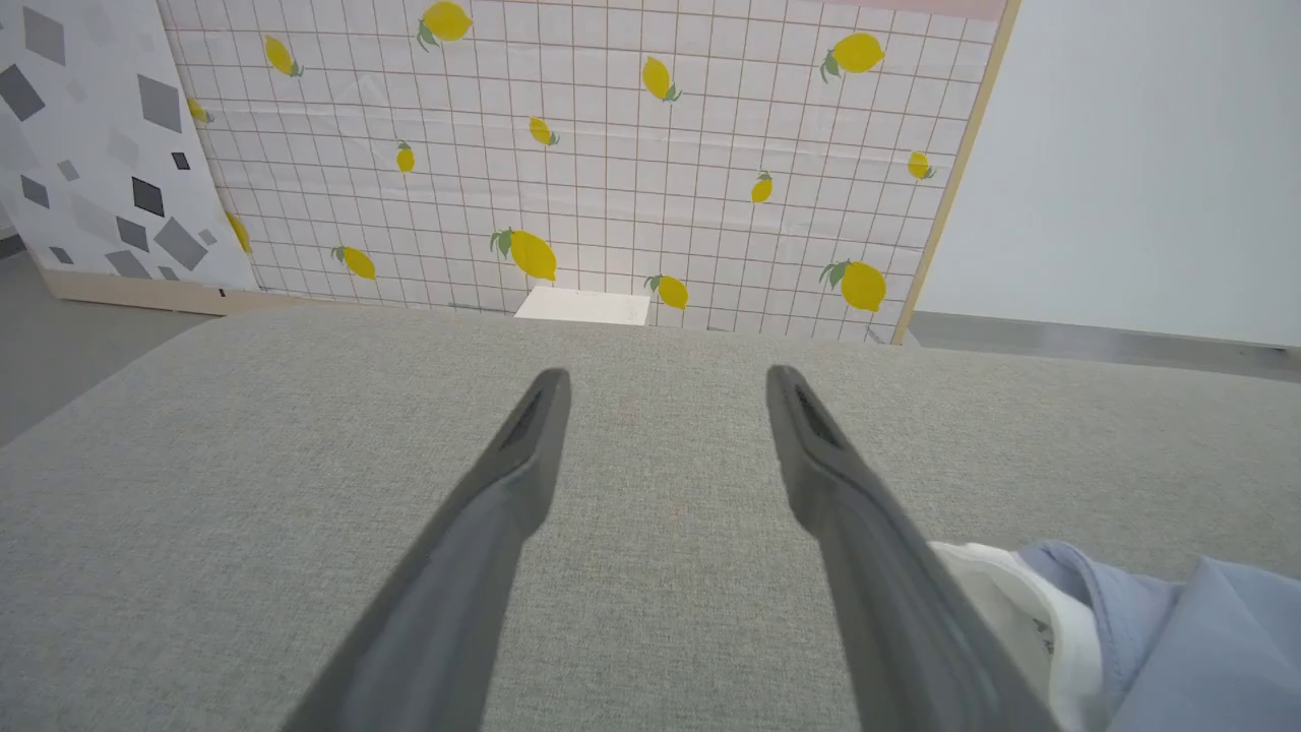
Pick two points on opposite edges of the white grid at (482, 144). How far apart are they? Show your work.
True size ≈ 112.7 cm
Edge pixels: (210, 123), (947, 180)
Apparent size = √((947 - 210)² + (180 - 123)²) = 739 px
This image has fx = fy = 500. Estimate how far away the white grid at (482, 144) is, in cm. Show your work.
Distance = focal length × true size / apparent size = 500 × 112.7 / 739 = 76.3 cm
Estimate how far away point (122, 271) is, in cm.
93.1
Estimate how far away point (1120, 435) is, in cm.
29.6
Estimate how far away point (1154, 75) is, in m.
0.755
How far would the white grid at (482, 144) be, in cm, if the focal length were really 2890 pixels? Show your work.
Distance = focal length × true size / apparent size = 2890 × 112.7 / 739 = 440.7 cm
